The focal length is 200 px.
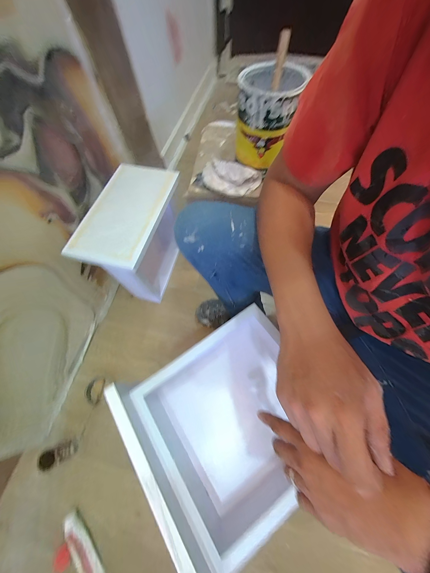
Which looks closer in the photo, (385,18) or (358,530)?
(385,18)

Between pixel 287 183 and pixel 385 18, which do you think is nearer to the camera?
pixel 385 18

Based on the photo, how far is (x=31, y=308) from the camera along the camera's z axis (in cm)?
53.2

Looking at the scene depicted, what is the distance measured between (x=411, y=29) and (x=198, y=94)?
1663mm

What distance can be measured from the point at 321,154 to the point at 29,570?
44.09 inches

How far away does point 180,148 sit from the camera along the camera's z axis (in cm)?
118.4

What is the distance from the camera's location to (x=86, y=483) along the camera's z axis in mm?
586

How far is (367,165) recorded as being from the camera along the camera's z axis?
212mm

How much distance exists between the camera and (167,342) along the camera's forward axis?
0.74 metres

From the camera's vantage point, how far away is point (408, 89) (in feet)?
0.52

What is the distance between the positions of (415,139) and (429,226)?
0.08 metres

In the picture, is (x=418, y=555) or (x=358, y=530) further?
(x=358, y=530)

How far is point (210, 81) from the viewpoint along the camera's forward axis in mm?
1464

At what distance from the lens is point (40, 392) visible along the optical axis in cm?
57.7

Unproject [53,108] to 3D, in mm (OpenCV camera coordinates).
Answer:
(-384, -423, 468)

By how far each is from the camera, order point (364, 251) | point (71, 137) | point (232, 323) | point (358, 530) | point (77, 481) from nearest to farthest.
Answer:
1. point (358, 530)
2. point (364, 251)
3. point (232, 323)
4. point (71, 137)
5. point (77, 481)

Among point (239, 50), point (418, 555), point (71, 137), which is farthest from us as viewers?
point (239, 50)

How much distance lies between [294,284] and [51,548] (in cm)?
94.0

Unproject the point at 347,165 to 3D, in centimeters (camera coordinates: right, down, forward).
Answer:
(15.6, -14.3, 23.1)

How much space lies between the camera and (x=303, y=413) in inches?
7.22

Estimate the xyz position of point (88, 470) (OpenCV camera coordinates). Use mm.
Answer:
(-386, 562, 599)

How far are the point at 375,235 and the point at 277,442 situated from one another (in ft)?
0.94

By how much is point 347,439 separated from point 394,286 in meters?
0.20
